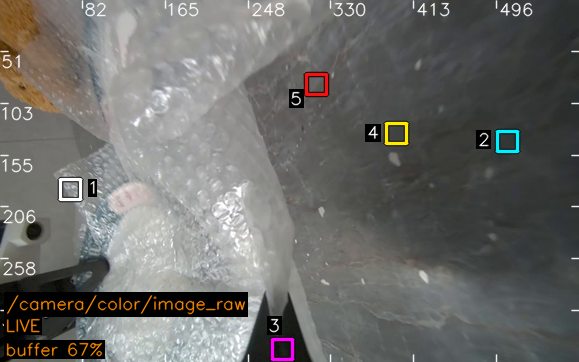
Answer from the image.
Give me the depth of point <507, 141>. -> 0.079 m.
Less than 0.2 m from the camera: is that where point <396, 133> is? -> Yes.
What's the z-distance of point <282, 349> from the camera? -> 0.062 m.
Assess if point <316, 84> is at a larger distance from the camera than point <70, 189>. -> No.
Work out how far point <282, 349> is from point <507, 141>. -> 0.102 m.
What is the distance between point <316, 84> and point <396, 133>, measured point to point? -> 0.049 m.
